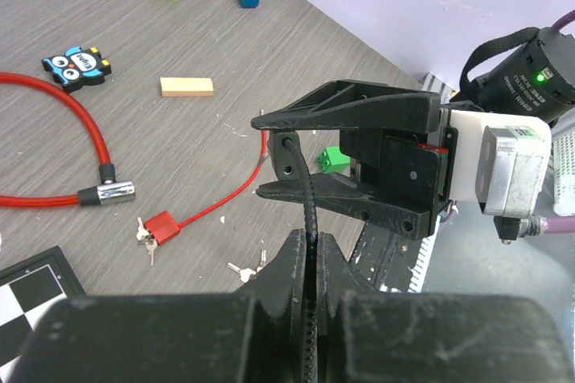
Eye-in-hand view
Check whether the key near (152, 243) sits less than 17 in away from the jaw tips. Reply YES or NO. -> YES
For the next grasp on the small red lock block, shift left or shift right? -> Left
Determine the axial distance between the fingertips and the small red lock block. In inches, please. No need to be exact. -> Approximately 6 in
